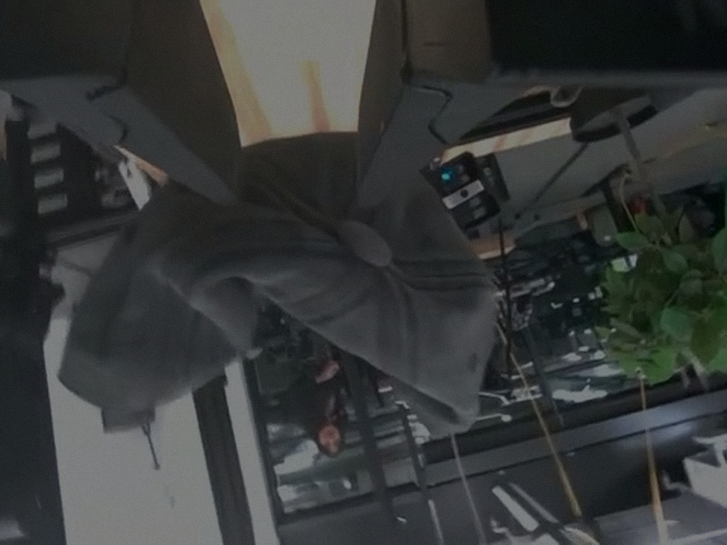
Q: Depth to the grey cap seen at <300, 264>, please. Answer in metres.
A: about 0.15m
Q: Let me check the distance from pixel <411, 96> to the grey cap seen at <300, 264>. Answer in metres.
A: about 0.09m
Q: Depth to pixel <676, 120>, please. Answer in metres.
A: about 3.63m
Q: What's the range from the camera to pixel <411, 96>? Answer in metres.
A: about 0.06m
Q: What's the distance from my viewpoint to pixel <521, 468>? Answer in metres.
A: about 4.55m
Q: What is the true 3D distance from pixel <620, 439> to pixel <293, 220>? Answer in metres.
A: about 5.17m
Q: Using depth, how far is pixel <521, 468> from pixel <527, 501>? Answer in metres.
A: about 1.01m
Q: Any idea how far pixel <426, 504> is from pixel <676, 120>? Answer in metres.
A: about 3.80m
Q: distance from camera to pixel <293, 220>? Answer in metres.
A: about 0.15m
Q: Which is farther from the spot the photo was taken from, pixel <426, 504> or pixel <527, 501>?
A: pixel <426, 504>
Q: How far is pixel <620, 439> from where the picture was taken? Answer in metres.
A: about 4.51m
